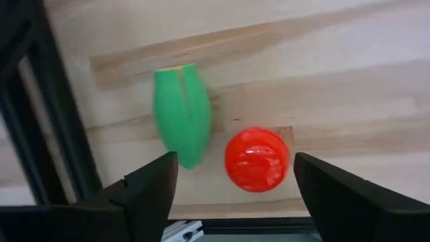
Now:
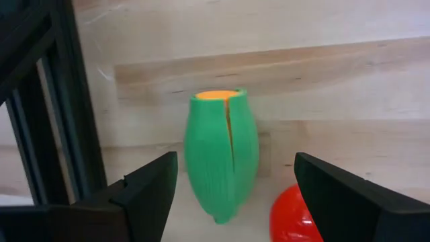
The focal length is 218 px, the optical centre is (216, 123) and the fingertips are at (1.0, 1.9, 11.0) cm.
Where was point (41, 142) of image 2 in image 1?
[32, 133]
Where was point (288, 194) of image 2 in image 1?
[235, 136]
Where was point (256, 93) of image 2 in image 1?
[204, 66]
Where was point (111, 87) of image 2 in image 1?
[88, 75]
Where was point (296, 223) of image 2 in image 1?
[242, 155]
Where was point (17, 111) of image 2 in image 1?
[7, 109]
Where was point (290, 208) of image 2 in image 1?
[237, 145]
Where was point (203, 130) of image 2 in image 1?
[166, 96]
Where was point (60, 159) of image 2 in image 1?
[49, 146]
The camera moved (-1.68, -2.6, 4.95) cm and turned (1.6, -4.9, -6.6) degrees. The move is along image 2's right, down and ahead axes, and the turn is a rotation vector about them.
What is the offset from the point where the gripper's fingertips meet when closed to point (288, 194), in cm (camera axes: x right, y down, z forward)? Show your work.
Match in image 1: (235, 136)
Lens distortion: small
Without the rotation = (235, 136) rotated by (-1.6, 4.9, 6.6) degrees = (252, 145)
Shift in y = 145 - 194 = -49 px
Pixels from centre = 145 - 123 = 22 px
Depth = (focal length * move down - pixels from centre * move ahead) / shift = (218 * (-2.6) - 22 * 4.95) / (-49) = (-566.8 - 108.9) / (-49) = -675.7 / (-49) = 13.8 cm
Right of the camera = (x - centre x) * depth / focal length = (288 - 216) * 13.8 / 218 = 4.6 cm
Down from the camera = (y - centre y) * depth / focal length = (194 - 123) * 13.8 / 218 = 4.5 cm
From the fingertips = (right, down, depth) - fingertips = (4.6, 4.5, 13.8) - (1.0, 1.9, 11.0) = (3.6, 2.6, 2.8) cm
Between the fingers? no
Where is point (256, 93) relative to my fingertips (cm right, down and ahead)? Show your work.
Match in image 1: (204, 66)
Lens distortion: small
Without the rotation = (204, 66) rotated by (-1.6, 4.9, 6.6) degrees = (229, 73)
Shift in x = 229 - 256 = -27 px
Pixels from centre = 229 - 216 = 13 px
Depth = (focal length * move right - pixels from centre * move ahead) / shift = (218 * (-1.68) - 13 * 4.95) / (-27) = (-366.24 - 64.35) / (-27) = -430.59 / (-27) = 15.9 cm
Right of the camera = (x - centre x) * depth / focal length = (256 - 216) * 15.9 / 218 = 2.9 cm
Down from the camera = (y - centre y) * depth / focal length = (93 - 123) * 15.9 / 218 = -2.2 cm
From the fingertips = (right, down, depth) - fingertips = (2.9, -2.2, 15.9) - (1.0, 1.9, 11.0) = (1.9, -4.1, 4.9) cm
Between the fingers? no
